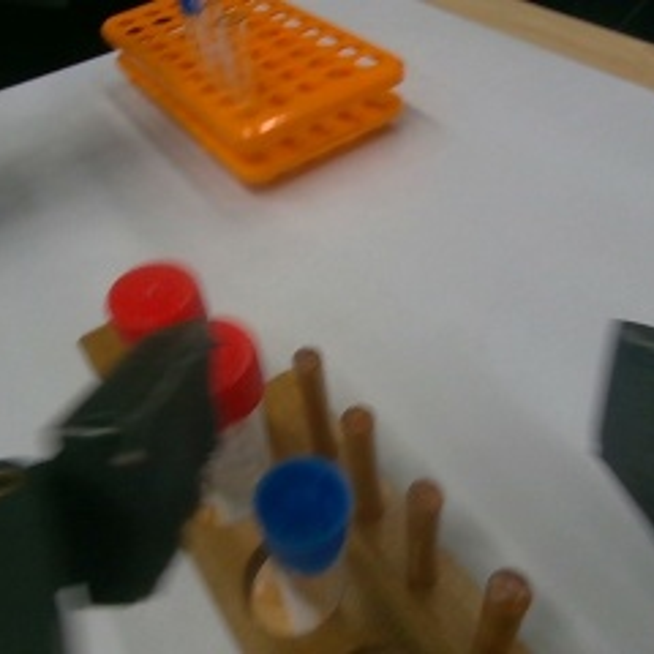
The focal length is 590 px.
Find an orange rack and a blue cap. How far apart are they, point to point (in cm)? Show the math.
Orange rack: at (314, 99), depth ≈ 34.9 cm
Blue cap: at (303, 502), depth ≈ 9.9 cm
Offset across the image ≈ 16.5 cm
Depth offset = 34.9 − 9.9 = 25.0 cm
Straight-line distance = √(offset across the image² + depth offset²) = √(16.5² + 25.0²) = 30.0 cm
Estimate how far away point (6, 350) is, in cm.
30.7
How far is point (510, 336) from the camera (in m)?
0.28
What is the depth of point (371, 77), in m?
0.36
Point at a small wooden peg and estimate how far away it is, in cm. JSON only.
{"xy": [423, 497], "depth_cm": 15.1}
